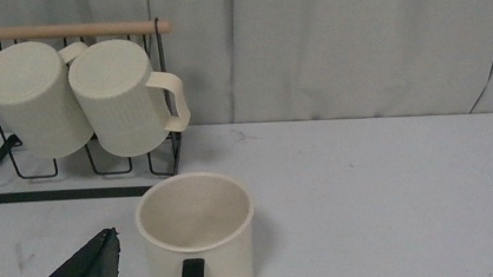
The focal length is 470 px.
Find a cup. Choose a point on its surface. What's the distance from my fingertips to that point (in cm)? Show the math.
Where the fingertips would meet: at (291, 231), depth ≈ 10.0 cm
Cup: at (195, 217), depth ≈ 44.1 cm
Ahead = object depth − fingertip depth = 44.1 − 10.0 = 34.1 cm
Right of the fingertips ≈ -6.3 cm
Down from the fingertips ≈ 6.3 cm
Distance = √(ahead² + right² + down²) = √(34.1² + (-6.3)² + 6.3²) = 35.2 cm
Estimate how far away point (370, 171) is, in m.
0.556
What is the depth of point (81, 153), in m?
0.566
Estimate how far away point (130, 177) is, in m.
0.539
